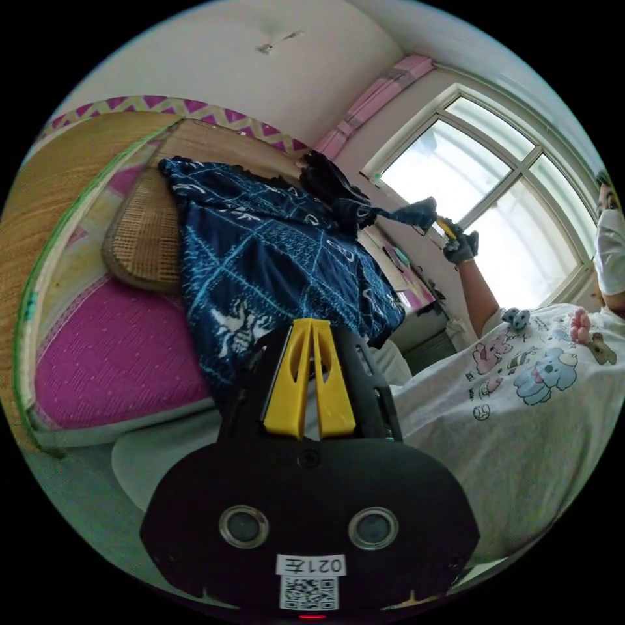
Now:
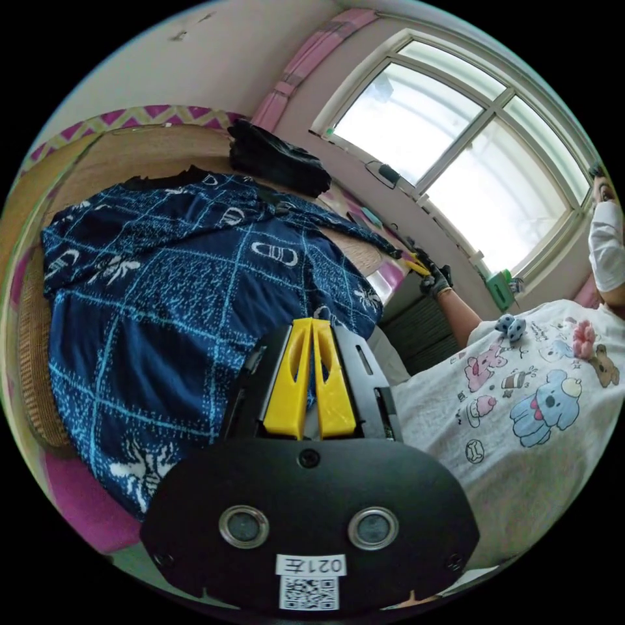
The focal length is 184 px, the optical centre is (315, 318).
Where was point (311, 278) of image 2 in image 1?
[362, 272]
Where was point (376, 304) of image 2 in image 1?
[401, 309]
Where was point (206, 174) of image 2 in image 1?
[290, 186]
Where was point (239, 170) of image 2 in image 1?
[310, 193]
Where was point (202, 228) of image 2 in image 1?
[295, 218]
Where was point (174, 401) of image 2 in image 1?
[282, 293]
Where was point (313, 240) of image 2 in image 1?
[362, 253]
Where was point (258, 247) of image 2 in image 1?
[330, 243]
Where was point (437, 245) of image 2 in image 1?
[454, 291]
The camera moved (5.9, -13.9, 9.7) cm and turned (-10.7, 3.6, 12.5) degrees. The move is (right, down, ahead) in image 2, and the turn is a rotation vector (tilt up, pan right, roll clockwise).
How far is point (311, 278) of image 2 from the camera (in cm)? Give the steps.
In image 1: (362, 272)
Lens distortion: small
With the camera's turn undone = (362, 272) rotated by (10.7, -3.6, -12.5) degrees = (337, 226)
Disparity in y = 226 − 278 = -52 px
Pixels from centre = 226 − 318 = -92 px
Depth = (focal length × move down − pixels from centre × move ahead) ÷ disparity = (184 × (-13.9) − (-92) × 9.7) ÷ (-52) = (-2557.6 − (-892.4)) ÷ (-52) = -1665.2 ÷ (-52) = 32.0 cm
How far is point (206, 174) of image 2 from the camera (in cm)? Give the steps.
In image 1: (290, 186)
Lens distortion: too large to triangulate
Estimated depth ≈ 33.6 cm
